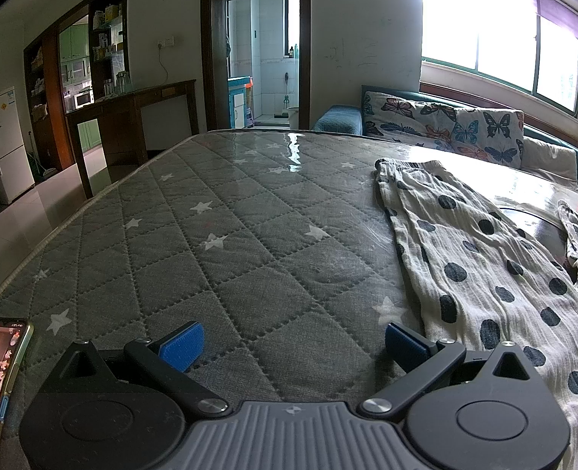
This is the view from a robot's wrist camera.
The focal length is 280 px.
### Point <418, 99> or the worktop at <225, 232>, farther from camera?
point <418, 99>

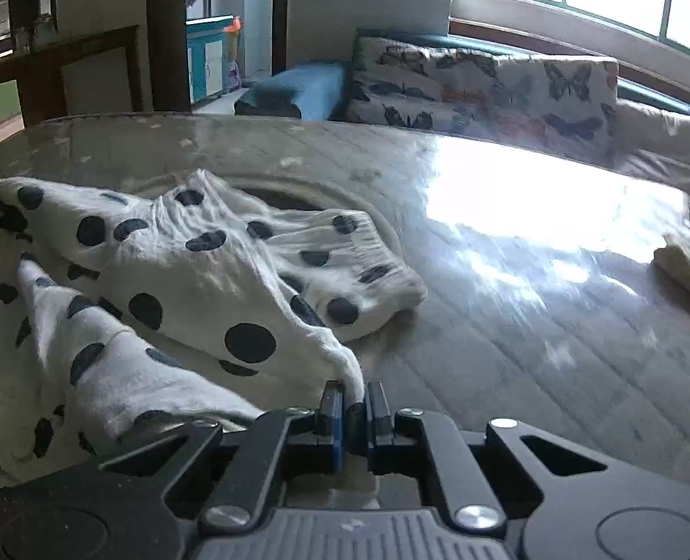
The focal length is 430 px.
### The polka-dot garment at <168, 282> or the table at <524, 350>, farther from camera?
table

